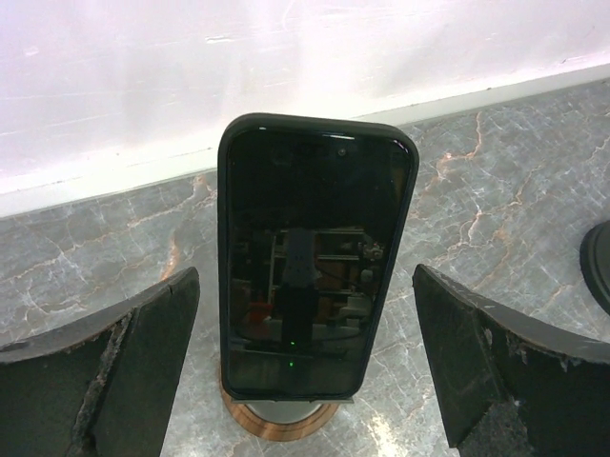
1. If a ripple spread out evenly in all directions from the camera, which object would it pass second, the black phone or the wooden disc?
the wooden disc
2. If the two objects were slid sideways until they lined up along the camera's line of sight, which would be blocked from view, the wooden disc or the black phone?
the wooden disc
